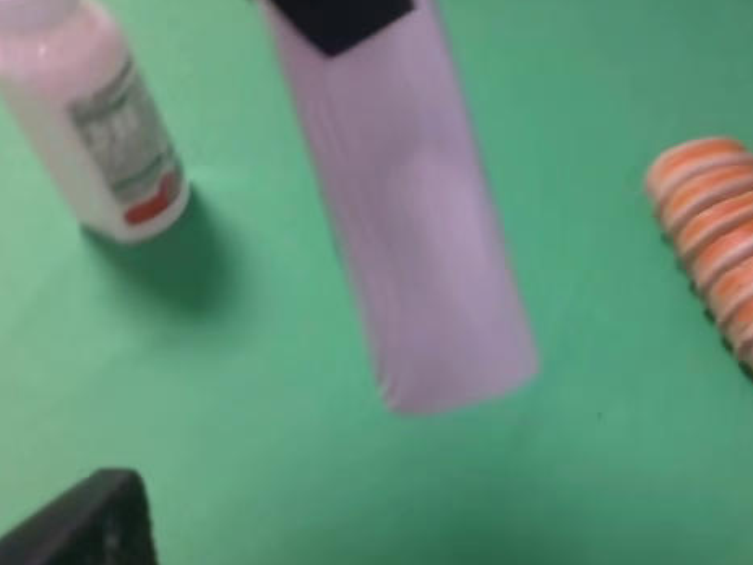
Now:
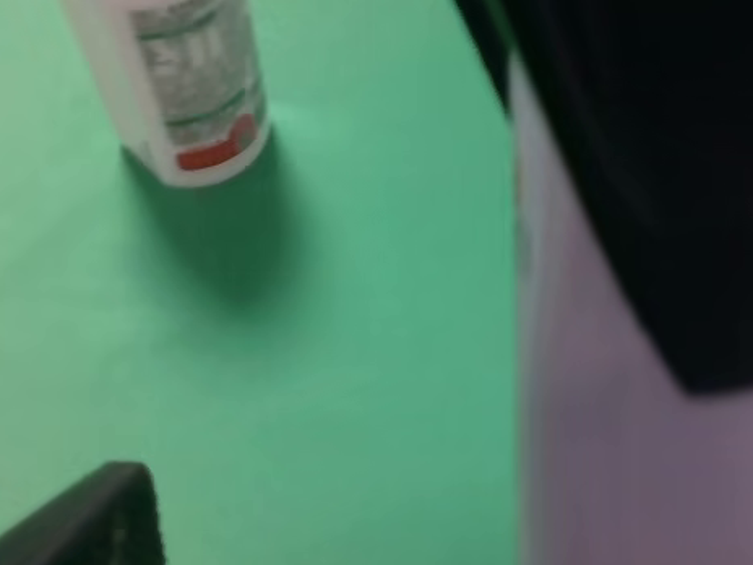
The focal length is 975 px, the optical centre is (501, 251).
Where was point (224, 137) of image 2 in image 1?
[156, 191]
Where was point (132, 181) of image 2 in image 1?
[93, 245]
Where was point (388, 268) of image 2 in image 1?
[303, 260]
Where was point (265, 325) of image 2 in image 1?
[219, 321]
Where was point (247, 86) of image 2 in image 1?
[163, 150]
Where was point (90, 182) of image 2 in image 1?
[62, 255]
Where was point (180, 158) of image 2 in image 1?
[127, 215]
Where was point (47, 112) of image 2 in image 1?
[18, 214]
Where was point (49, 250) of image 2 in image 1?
[43, 309]
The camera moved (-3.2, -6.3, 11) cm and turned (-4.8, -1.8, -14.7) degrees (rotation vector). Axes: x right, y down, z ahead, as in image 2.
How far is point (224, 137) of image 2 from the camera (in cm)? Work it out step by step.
Same point in image 1: (156, 191)
Lens distortion: small
Corrected for the turn = (156, 191) rotated by (4.8, 1.8, 14.7) degrees = (223, 28)
Shift in y = 28 - 137 = -109 px
Pixels from centre = 28 - 251 = -223 px
Depth = (focal length * move down - pixels from centre * move ahead) / shift = (975 * (-6.3) - (-223) * 11) / (-109) = (-6142.5 - (-2453)) / (-109) = -3689.5 / (-109) = 33.8 cm
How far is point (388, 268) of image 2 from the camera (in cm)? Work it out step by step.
Same point in image 1: (303, 260)
Lens distortion: small
Corrected for the turn = (303, 260) rotated by (4.8, 1.8, 14.7) degrees = (348, 133)
Shift in y = 133 - 268 = -135 px
Pixels from centre = 133 - 251 = -118 px
Depth = (focal length * move down - pixels from centre * move ahead) / shift = (975 * (-6.3) - (-118) * 11) / (-135) = (-6142.5 - (-1298)) / (-135) = -4844.5 / (-135) = 35.9 cm
